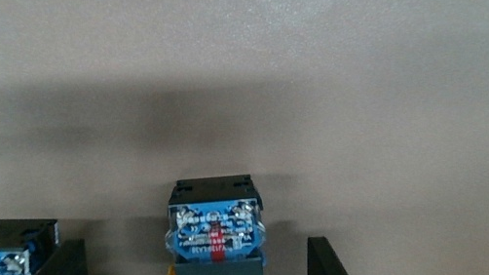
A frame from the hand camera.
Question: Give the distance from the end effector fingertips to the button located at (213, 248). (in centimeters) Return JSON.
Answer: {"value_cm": 2.6}

